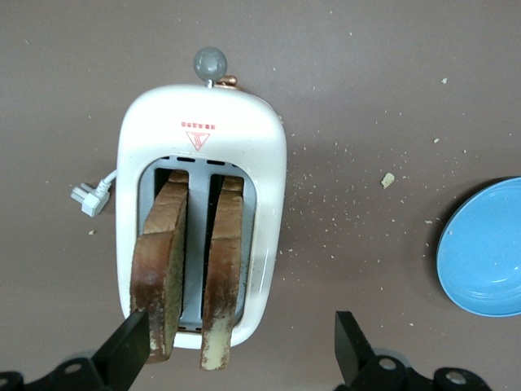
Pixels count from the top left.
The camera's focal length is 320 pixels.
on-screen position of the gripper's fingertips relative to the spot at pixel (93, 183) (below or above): Below
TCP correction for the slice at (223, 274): Left by 1.2 cm; up by 1.9 cm
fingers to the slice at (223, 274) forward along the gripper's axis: 1.1 cm
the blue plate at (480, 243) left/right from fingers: Right by 30.3 cm
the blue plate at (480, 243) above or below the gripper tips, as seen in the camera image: Above
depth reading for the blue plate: 42.1 cm
